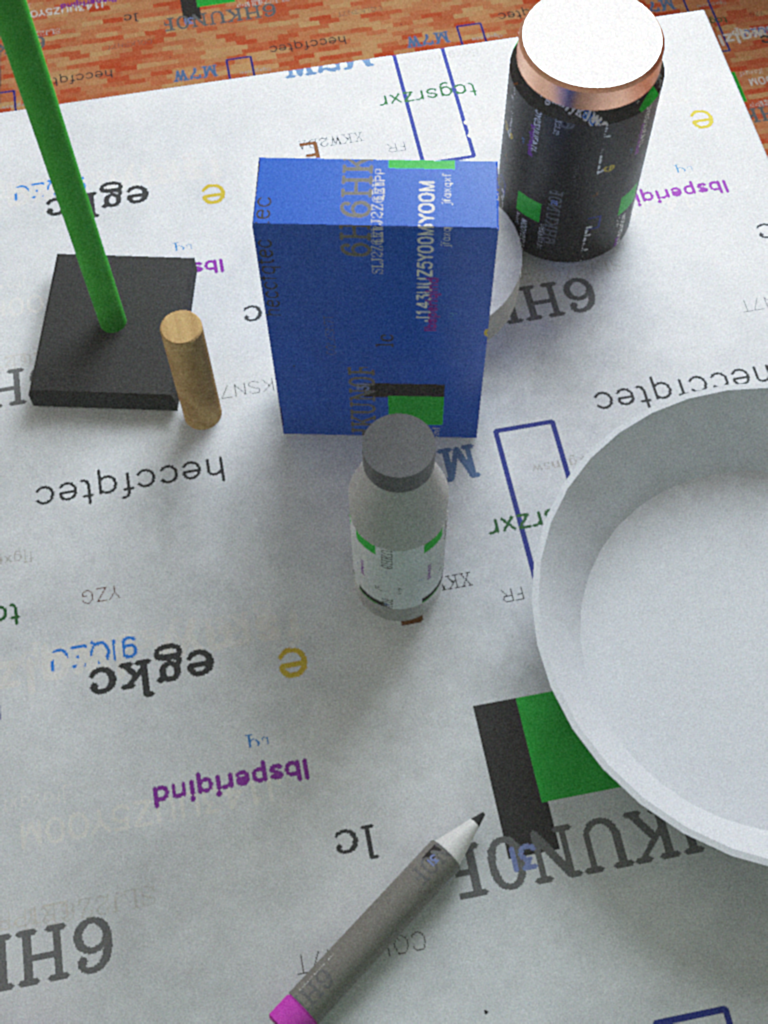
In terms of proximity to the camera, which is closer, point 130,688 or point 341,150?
point 130,688

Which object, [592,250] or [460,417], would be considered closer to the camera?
[460,417]

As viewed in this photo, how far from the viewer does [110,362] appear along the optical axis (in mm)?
686

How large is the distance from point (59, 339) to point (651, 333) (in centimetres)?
32.1

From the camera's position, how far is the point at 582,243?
711mm

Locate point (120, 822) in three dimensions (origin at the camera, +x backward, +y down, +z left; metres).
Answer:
(-0.589, 0.141, 0.120)

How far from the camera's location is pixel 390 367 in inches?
24.54

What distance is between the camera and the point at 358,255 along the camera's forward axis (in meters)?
0.549

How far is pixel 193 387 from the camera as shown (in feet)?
2.123

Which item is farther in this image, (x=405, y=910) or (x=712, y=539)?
(x=712, y=539)

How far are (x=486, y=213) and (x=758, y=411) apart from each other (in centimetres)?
19.7

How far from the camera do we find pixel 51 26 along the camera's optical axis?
1.823 metres

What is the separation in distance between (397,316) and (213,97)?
11.31 inches

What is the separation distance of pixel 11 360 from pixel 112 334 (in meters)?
0.060

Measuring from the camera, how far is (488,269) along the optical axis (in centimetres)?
55.4

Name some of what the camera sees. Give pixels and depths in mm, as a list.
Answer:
- marker [376, 928]: 549 mm
- box [377, 289]: 569 mm

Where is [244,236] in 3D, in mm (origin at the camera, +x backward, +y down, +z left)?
(-744, -158, 80)

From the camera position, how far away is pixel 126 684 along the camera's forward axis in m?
0.619
